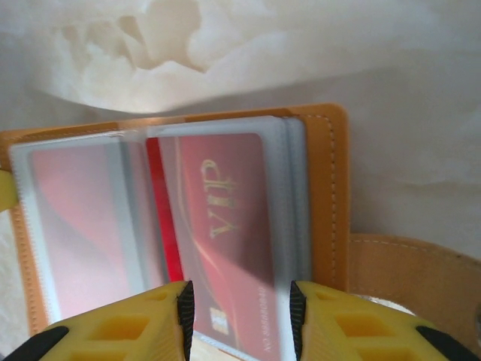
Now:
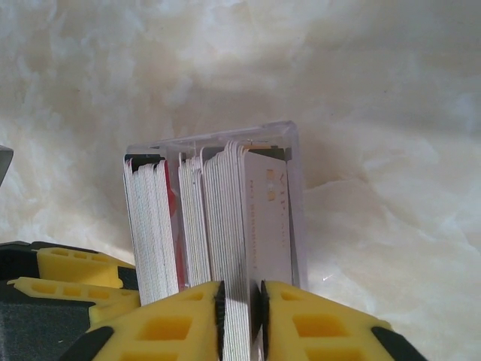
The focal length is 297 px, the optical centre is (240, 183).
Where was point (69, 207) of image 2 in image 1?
out of view
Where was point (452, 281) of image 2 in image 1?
out of view
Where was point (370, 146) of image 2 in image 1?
out of view
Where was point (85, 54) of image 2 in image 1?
out of view
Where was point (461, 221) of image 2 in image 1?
out of view
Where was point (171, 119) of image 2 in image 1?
out of view
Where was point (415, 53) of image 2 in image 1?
out of view
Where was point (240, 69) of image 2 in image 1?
out of view
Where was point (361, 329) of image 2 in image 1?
on the gripper
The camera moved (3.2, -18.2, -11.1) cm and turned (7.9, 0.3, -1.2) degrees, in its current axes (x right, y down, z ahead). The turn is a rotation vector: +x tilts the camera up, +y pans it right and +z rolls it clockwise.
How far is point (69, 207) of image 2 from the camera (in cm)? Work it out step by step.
Same point in image 1: out of view, so can't triangulate
Depth by eye ≈ 25.9 cm
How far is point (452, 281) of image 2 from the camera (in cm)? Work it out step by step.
Same point in image 1: out of view, so can't triangulate
Depth by eye ≈ 14.1 cm
